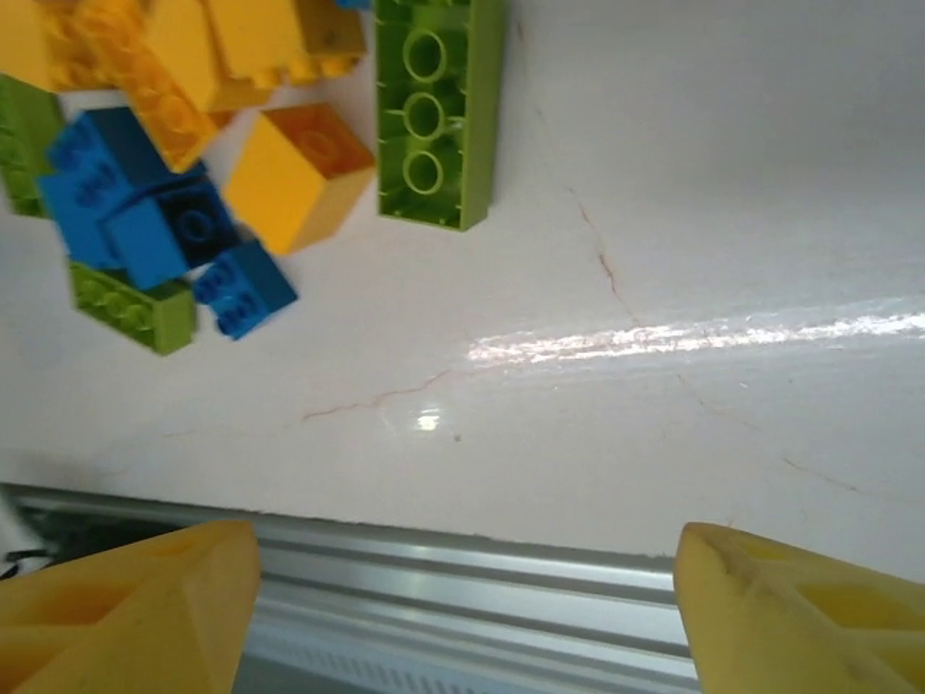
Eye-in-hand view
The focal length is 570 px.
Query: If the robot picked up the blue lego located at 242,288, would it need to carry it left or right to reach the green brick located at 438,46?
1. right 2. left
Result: 1.
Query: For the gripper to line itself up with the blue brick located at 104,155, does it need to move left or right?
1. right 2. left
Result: 2.
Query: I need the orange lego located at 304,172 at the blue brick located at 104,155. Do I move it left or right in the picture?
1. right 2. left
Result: 2.
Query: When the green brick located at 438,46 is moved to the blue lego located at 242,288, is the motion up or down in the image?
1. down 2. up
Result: 1.
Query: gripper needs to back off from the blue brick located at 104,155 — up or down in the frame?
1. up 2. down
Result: 2.
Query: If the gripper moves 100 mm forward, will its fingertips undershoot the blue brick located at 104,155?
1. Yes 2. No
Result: 1.
